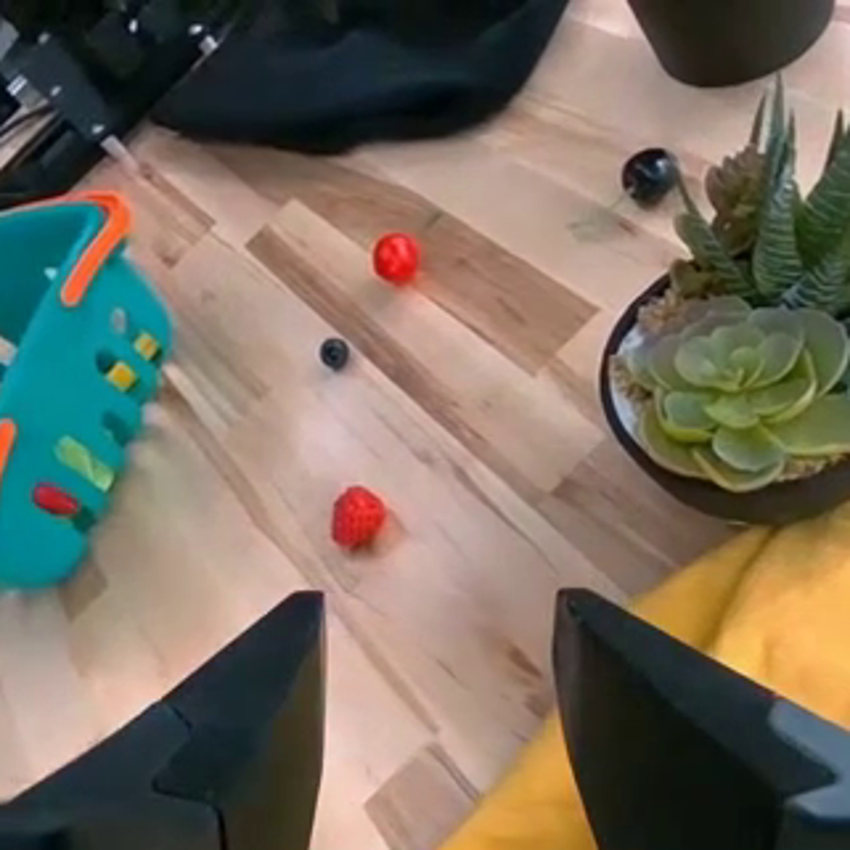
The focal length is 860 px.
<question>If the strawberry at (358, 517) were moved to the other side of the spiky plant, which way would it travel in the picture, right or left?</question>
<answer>right</answer>
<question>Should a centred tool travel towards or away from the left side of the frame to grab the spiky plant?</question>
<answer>away from</answer>
